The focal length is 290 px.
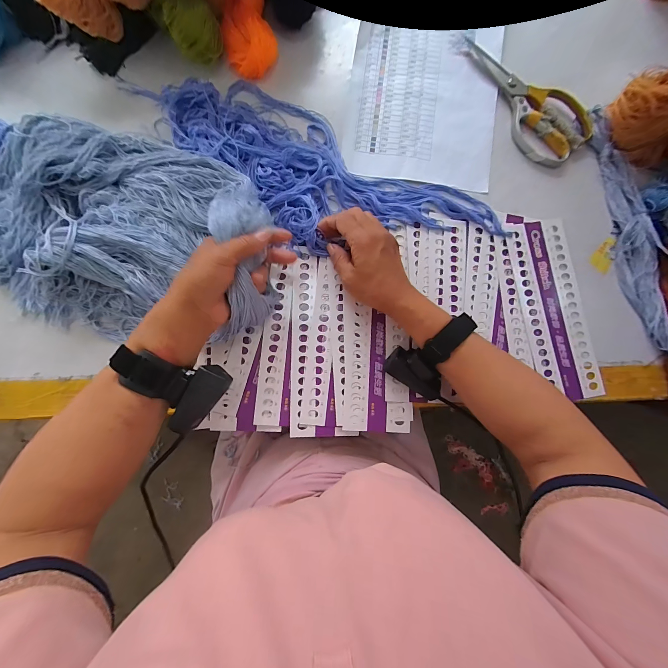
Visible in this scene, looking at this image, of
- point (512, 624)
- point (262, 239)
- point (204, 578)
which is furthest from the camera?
point (262, 239)

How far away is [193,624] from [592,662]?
0.195 m

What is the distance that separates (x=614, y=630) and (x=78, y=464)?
366 mm

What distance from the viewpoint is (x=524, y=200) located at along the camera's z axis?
0.400 meters

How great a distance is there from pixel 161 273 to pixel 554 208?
52.4 cm

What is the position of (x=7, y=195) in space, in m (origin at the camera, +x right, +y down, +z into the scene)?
(-0.399, -0.170, 0.353)

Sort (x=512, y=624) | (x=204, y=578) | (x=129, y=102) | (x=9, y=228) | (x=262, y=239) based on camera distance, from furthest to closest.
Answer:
(x=129, y=102) > (x=9, y=228) > (x=262, y=239) > (x=204, y=578) > (x=512, y=624)

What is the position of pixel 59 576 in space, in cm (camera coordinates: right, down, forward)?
(-18.2, 16.1, 19.2)

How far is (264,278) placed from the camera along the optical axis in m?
0.326

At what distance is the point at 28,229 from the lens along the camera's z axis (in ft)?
1.125

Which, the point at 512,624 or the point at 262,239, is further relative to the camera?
the point at 262,239

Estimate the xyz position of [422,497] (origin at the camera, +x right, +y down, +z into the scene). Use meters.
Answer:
(0.072, 0.133, 0.234)

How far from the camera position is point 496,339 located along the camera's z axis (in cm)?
38.1

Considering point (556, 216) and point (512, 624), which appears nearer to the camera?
point (512, 624)

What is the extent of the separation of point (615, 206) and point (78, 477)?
0.699 m

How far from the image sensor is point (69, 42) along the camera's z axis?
0.398 meters

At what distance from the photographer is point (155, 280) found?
33.7 cm

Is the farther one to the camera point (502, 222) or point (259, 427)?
point (502, 222)

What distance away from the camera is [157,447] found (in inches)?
37.78

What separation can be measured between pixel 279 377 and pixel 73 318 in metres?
0.271

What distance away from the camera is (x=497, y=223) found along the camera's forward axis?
393 millimetres

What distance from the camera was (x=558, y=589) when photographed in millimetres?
182

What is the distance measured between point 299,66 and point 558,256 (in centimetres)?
45.1
